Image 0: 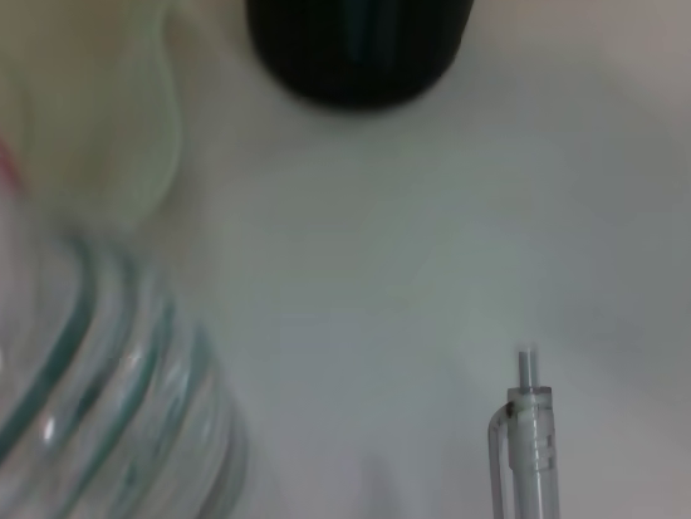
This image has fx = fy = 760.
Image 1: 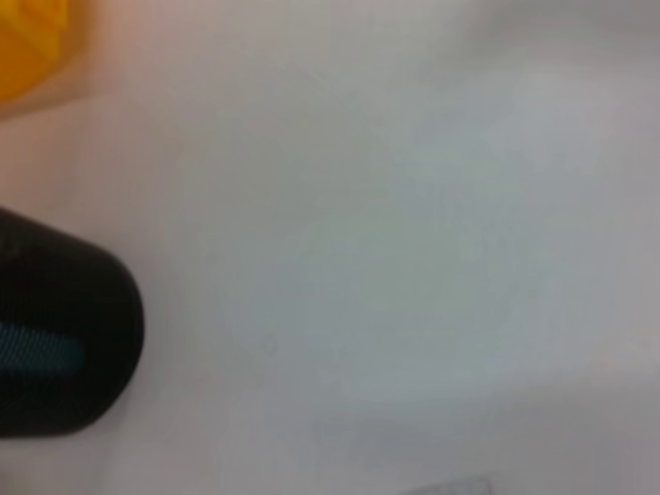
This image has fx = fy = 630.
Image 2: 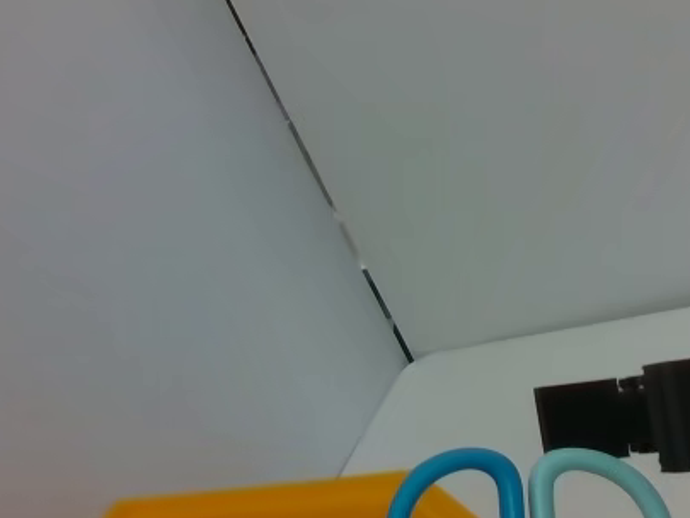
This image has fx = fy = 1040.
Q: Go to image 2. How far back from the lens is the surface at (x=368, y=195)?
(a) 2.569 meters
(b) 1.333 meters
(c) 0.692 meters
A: c
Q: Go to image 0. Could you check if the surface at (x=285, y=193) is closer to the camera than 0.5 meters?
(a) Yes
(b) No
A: a
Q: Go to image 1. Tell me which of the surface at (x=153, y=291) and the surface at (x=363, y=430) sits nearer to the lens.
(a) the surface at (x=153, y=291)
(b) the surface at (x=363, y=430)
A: b
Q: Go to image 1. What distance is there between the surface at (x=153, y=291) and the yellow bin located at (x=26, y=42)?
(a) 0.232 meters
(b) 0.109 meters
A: b
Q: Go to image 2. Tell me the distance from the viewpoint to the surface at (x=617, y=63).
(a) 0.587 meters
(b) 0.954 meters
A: a
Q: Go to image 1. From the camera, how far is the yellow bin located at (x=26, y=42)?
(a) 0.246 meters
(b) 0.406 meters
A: a
